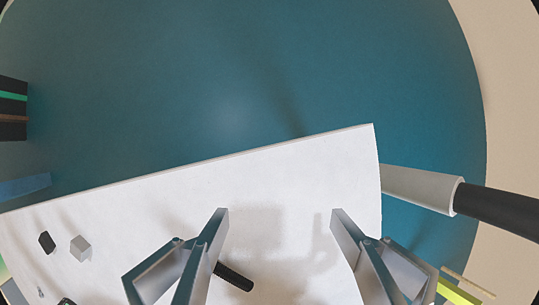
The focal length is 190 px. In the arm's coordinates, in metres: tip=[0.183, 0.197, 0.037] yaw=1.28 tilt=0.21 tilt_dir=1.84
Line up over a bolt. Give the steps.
Bolt: pixel (232, 277)
Going straight down, the gripper lands at: (269, 200)
Error right in the image ≈ -0.043 m
Error up in the image ≈ -0.086 m
Image right, in the arm's axes = (cos(yaw), sin(yaw)) = (cos(1.28), sin(1.28)) = (0.287, 0.958)
Image up, in the arm's axes = (-sin(yaw), cos(yaw)) = (-0.958, 0.287)
Move = error right * image right + error up * image up = -0.043 * (0.287, 0.958) + (-0.086) * (-0.958, 0.287) = (0.070, -0.066) m
New position = tip + move = (0.183, 0.197) + (0.070, -0.066) = (0.253, 0.131) m
Distance to move = sqrt(0.070^2 + (-0.066)^2) = 0.096 m
Lined up before the move (within 0.02 m)? 0.096 >= 0.02, so no
